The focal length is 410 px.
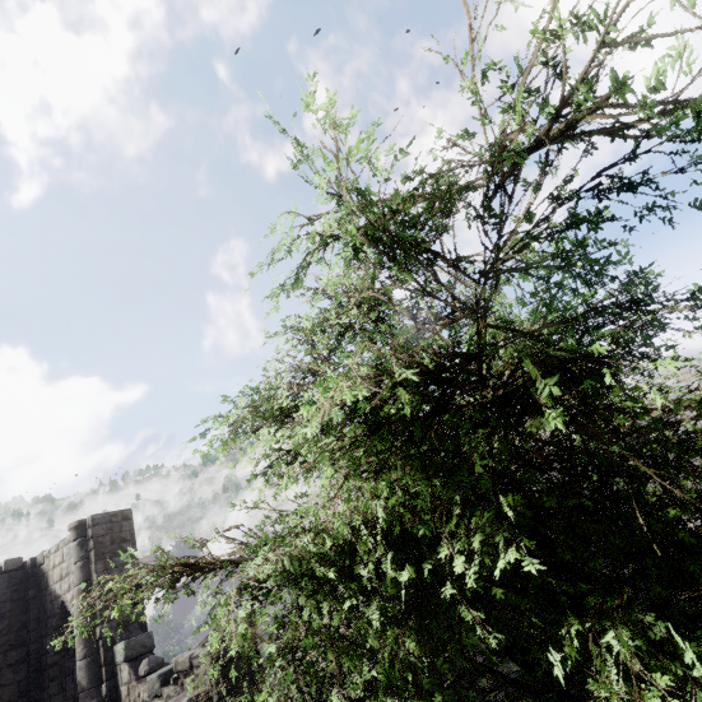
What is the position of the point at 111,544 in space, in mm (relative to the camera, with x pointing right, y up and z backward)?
(-7405, -5925, -12539)

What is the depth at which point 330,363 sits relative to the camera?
5.17 metres

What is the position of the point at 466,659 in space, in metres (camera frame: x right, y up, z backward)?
(1.68, -4.44, -6.08)

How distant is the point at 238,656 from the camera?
30.1 ft

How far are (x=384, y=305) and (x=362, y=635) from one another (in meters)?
2.65

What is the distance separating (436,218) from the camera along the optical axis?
1833mm

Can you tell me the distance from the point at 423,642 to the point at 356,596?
0.62 m

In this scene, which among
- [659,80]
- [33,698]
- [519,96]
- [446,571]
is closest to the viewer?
[519,96]

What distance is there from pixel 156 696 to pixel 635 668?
11.7 m

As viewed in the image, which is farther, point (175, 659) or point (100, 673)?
point (100, 673)

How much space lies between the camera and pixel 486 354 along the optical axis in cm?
254

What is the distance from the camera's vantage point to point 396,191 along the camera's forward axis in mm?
1985

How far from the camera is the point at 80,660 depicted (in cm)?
1112

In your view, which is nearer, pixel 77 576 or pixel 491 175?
pixel 491 175

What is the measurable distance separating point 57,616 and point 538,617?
15785 millimetres

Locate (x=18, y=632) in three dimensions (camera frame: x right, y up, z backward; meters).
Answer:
(-11.20, -9.41, -13.64)

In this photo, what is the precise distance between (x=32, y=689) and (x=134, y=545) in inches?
221

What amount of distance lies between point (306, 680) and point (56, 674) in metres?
13.0

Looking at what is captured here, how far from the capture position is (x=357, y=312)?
431cm

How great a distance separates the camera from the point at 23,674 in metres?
13.3

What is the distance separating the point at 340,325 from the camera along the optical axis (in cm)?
528

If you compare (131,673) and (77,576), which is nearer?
(131,673)

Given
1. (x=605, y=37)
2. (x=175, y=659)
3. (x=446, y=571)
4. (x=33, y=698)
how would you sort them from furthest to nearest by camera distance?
(x=33, y=698) → (x=175, y=659) → (x=446, y=571) → (x=605, y=37)
